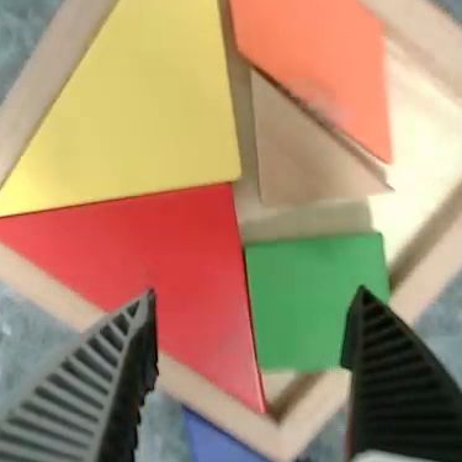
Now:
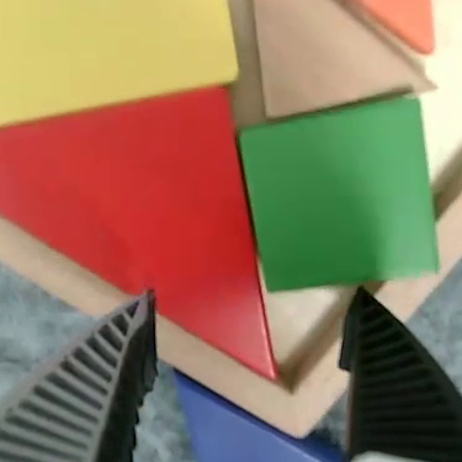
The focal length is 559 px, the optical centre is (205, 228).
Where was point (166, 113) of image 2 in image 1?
[186, 202]
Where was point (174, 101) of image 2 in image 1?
[192, 193]
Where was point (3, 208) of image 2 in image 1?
[52, 270]
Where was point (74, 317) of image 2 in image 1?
hidden
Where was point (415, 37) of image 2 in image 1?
[379, 152]
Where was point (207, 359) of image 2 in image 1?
[210, 397]
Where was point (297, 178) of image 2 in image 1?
[286, 254]
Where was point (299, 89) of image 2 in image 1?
[289, 187]
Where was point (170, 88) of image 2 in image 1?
[189, 183]
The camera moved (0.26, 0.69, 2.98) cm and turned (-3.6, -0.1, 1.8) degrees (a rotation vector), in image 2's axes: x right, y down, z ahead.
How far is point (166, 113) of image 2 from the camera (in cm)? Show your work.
Same point in image 1: (186, 202)
Lens distortion: small
With the camera's turn undone = (186, 202) rotated by (3.6, 0.1, -1.8) degrees = (186, 167)
Parallax in y = 167 − 113 = 54 px
Pixels from centre = 167 − 228 = -61 px
Depth = (focal length × move down − pixels from centre × move ahead) ÷ parallax = (559 × 0.69 − (-61) × 2.98) ÷ 54 = (385.71 − (-181.78)) ÷ 54 = 567.49 ÷ 54 = 10.5 cm
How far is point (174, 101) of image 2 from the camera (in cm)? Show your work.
Same point in image 1: (192, 193)
Lens distortion: small
With the camera's turn undone = (192, 193) rotated by (3.6, 0.1, -1.8) degrees = (191, 158)
Parallax in y = 158 − 101 = 57 px
Pixels from centre = 158 − 228 = -70 px
Depth = (focal length × move down − pixels from centre × move ahead) ÷ parallax = (559 × 0.69 − (-70) × 2.98) ÷ 57 = (385.71 − (-208.6)) ÷ 57 = 594.31 ÷ 57 = 10.4 cm
